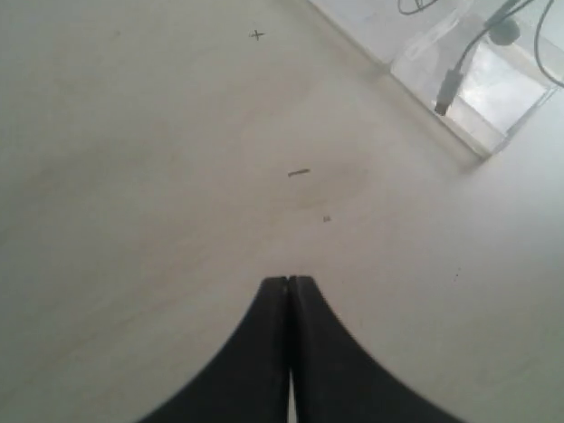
- Relative to the camera, is point (523, 110) nearer than point (67, 305)? Reply YES or NO.
- NO
- Is point (563, 125) in excess of 50 centimeters from the lens? Reply YES or NO.
- NO
- Camera-wise, point (447, 32) or point (87, 91), which is closer? Answer in a sentence.
- It looks like point (87, 91) is nearer.
- How far from point (523, 110) is point (563, 125)? Tell me briefly.
- approx 3.3 centimeters
- Tell me the distance from the camera to point (90, 67). Answer in a sentence.
- The depth is 26.7 centimeters.
- How far back from the lens is point (469, 377)? Tell me briefly.
- 23.8 centimeters, roughly.
- Between point (447, 32) and point (67, 305), how far is it? Tell me briefly.
- Somewhere around 31.8 centimeters.
- Using depth, how far is point (87, 91) from point (90, 67)? Tell me briefly.
- 1.8 centimeters
